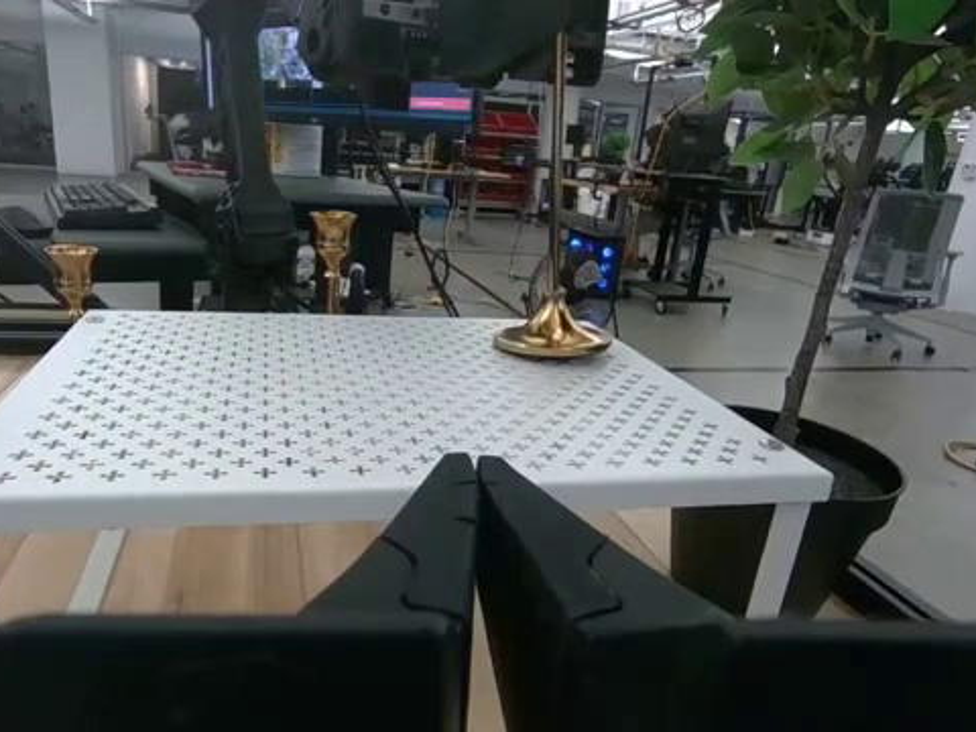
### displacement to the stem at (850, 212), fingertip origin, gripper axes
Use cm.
Right: 21.5 centimetres / up: 1.2 centimetres / forward: 24.8 centimetres

